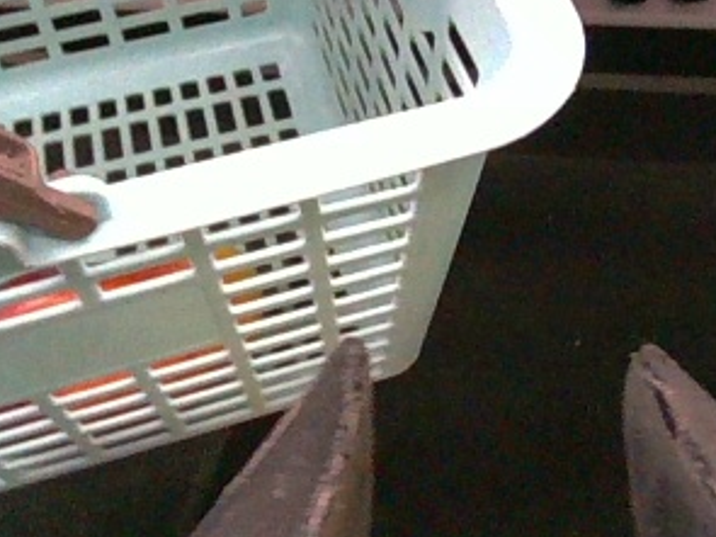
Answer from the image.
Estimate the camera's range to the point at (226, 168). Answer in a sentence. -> The camera is separated from the point at (226, 168) by 201 millimeters.
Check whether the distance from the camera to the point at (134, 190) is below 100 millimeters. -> Nope.
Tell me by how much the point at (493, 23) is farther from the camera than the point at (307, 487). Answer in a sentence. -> The depth gap between the point at (307, 487) and the farther point at (493, 23) is 152 millimeters.
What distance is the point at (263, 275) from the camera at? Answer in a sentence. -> The camera's distance to the point at (263, 275) comes out to 255 millimeters.
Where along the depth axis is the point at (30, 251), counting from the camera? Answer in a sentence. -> Judging by eye, the point at (30, 251) is 191 millimeters from the camera.
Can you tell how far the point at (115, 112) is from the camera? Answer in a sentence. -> The range from the camera to the point at (115, 112) is 479 millimeters.
